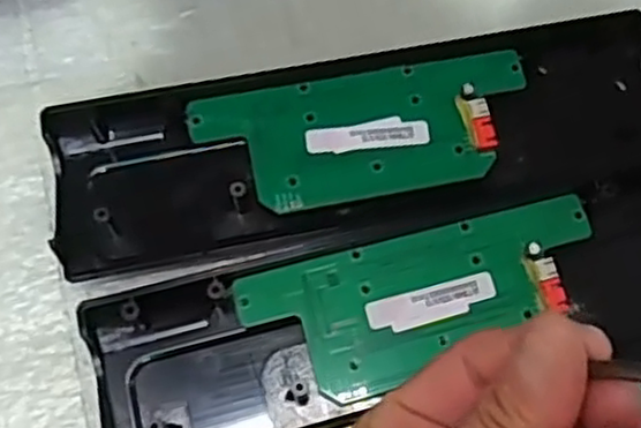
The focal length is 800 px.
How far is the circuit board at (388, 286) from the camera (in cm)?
30.1
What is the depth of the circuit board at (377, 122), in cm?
32.3
